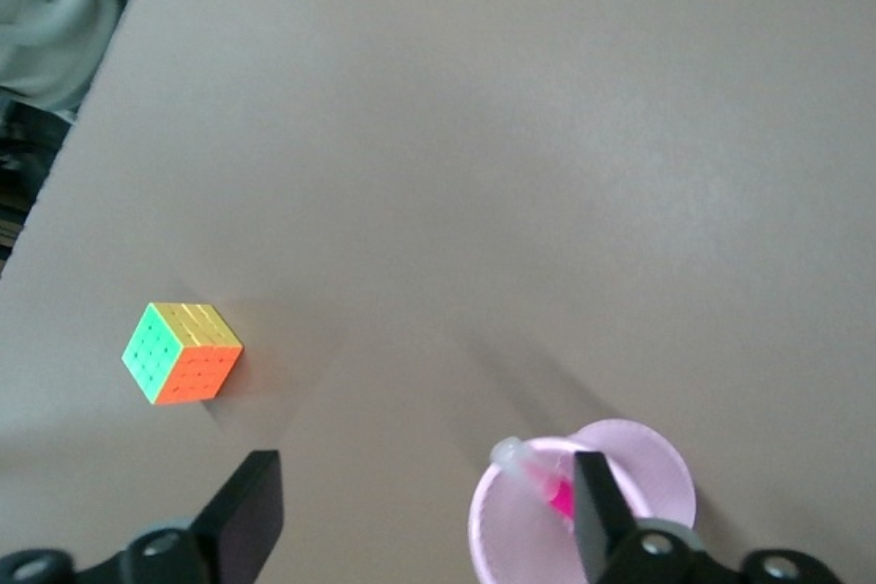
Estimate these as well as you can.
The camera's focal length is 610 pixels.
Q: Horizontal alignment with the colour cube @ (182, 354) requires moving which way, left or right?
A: left
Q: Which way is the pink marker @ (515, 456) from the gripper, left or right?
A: right
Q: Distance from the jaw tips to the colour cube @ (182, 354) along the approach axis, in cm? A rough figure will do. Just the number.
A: 31
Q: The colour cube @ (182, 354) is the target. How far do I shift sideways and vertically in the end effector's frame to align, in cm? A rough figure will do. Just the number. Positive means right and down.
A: [-21, 3]
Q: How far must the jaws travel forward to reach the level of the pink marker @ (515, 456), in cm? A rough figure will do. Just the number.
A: 11
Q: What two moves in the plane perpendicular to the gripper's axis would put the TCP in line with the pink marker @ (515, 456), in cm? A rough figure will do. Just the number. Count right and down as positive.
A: [3, 3]
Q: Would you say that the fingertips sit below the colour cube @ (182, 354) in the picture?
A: yes
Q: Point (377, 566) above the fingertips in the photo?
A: no
